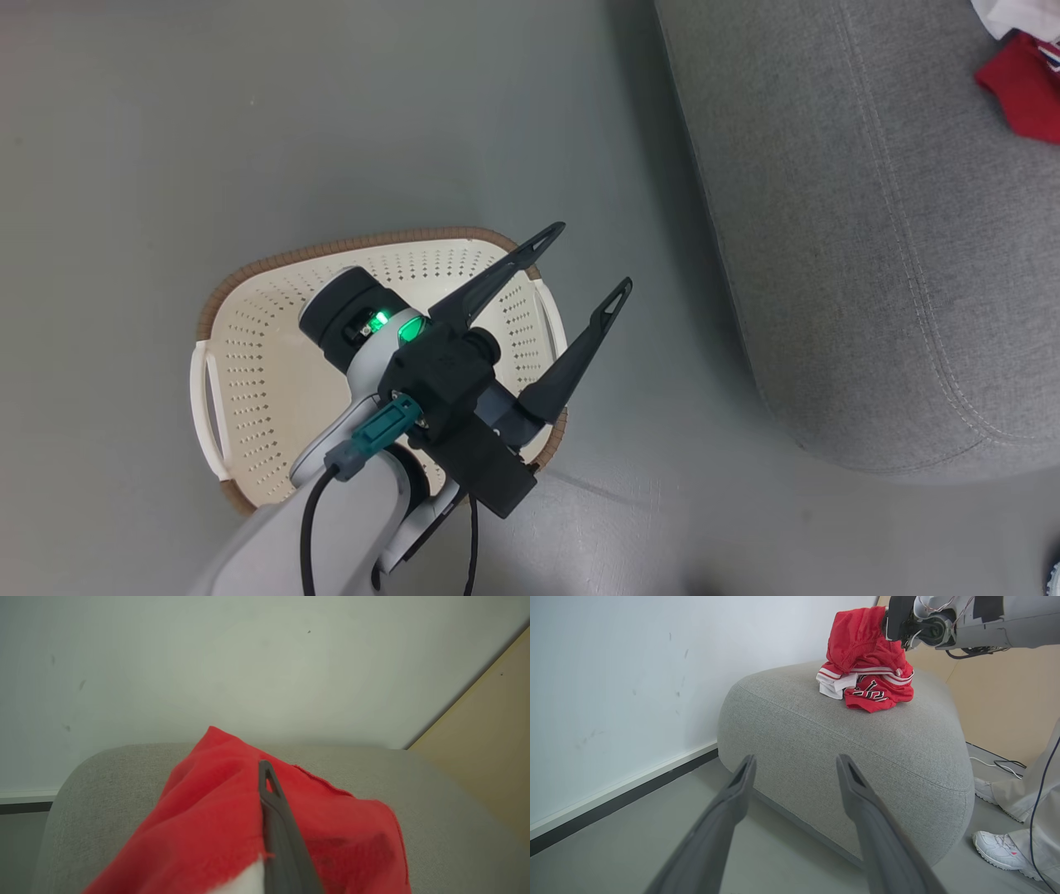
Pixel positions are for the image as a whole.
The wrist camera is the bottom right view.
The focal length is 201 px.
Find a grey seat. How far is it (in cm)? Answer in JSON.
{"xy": [860, 741], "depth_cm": 35.1}
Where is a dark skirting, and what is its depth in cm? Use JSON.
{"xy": [613, 802], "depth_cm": 44.9}
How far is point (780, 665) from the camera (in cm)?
75.3
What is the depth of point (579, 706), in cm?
32.7
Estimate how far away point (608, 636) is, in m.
0.317
